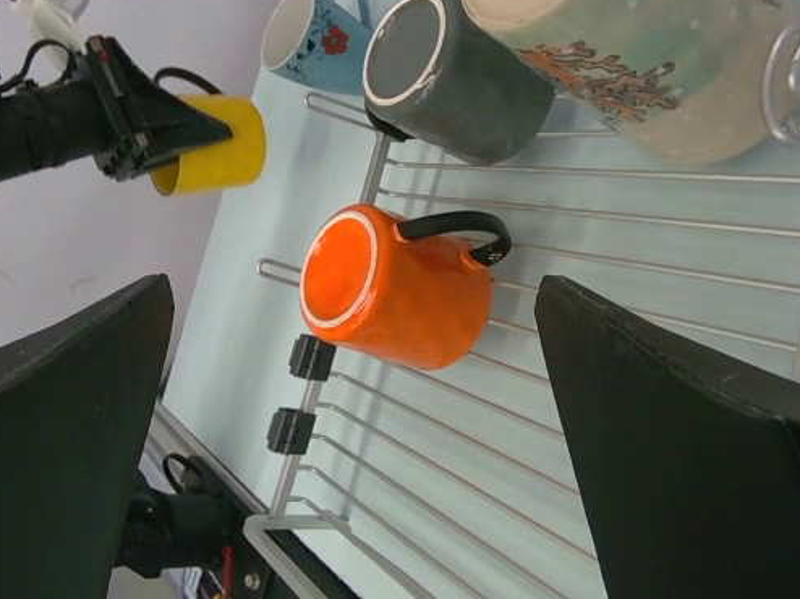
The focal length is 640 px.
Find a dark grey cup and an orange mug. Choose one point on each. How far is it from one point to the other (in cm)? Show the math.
Dark grey cup: pixel (442, 81), depth ≈ 34.4 cm
Orange mug: pixel (395, 290), depth ≈ 33.8 cm
Difference across the image ≈ 11.5 cm
Depth difference = 34.4 − 33.8 = 0.6 cm
Straight-line distance = √(difference across the image² + depth difference²) = √(11.5² + 0.6²) = 11.5 cm
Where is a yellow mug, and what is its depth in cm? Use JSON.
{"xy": [230, 162], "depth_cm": 54.2}
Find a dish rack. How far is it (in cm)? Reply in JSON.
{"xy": [442, 476], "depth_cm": 42.5}
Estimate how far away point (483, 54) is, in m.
0.348
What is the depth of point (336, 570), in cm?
48.0
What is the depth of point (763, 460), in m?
0.064
